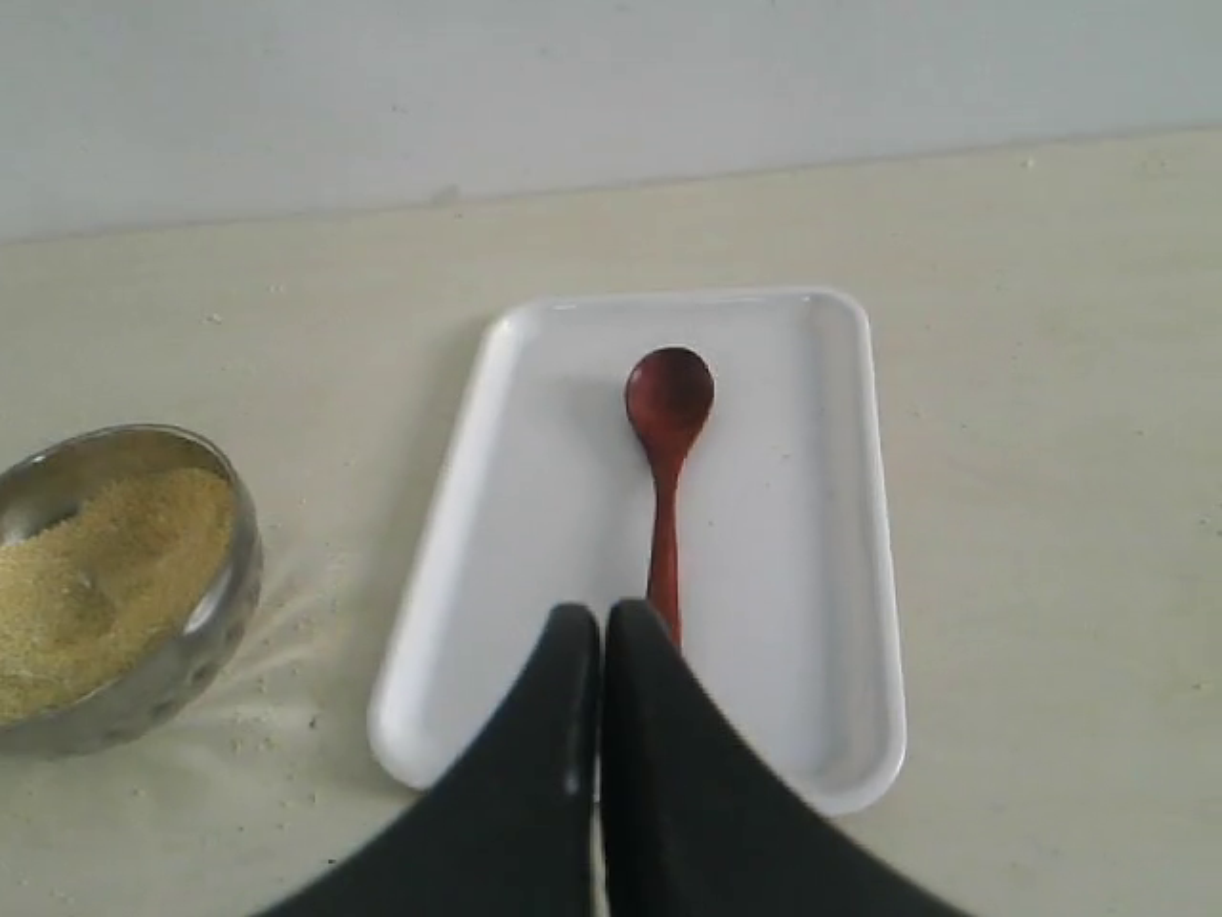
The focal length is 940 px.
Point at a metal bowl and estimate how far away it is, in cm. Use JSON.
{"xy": [44, 488], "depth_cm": 41.1}
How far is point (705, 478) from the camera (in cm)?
42.6
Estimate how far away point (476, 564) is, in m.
0.41
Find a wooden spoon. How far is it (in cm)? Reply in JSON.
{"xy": [669, 392], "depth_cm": 44.7}
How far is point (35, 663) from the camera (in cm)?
36.0
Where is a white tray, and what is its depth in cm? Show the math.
Location: (541, 514)
Edges: (419, 551), (888, 551)
Size in pixels = 888 - 419 = 469 px
Actual size ≈ 19.8 cm
Distance = focal length * actual size / size in pixels = 940 * 19.8 / 469 = 39.7 cm
